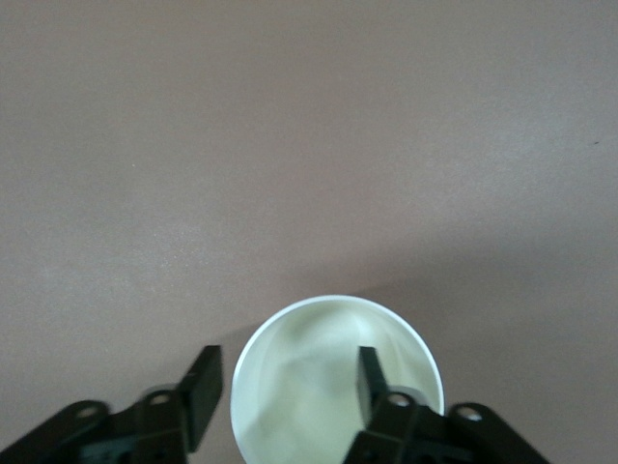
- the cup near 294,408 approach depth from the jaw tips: 2.1 cm.
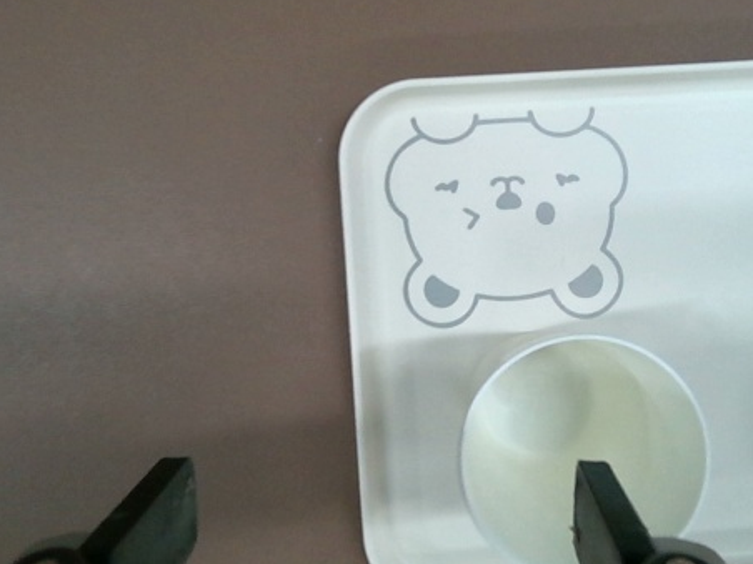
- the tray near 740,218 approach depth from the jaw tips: 12.1 cm.
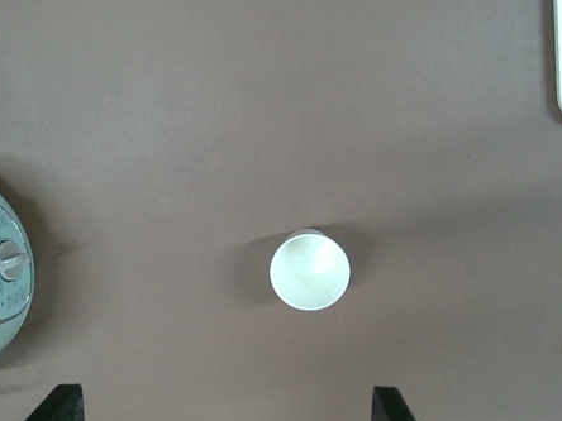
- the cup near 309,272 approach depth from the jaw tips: 37.3 cm.
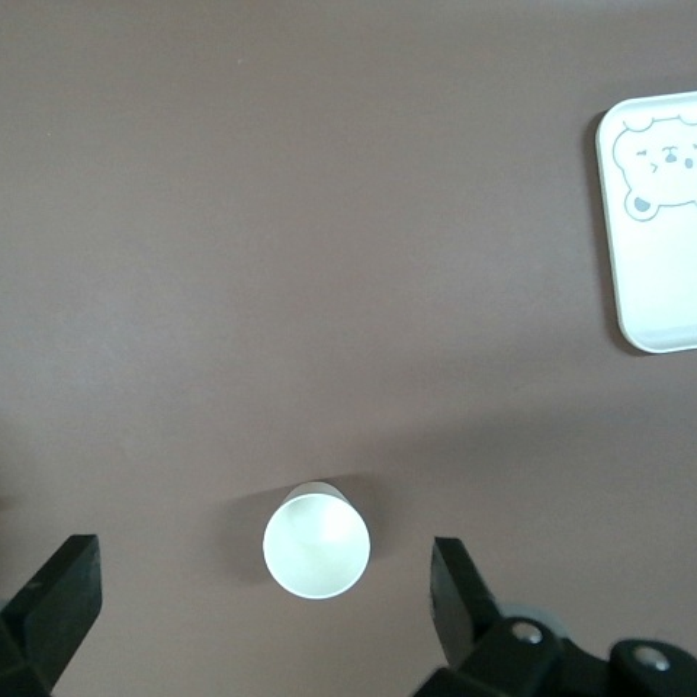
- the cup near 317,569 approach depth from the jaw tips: 26.0 cm.
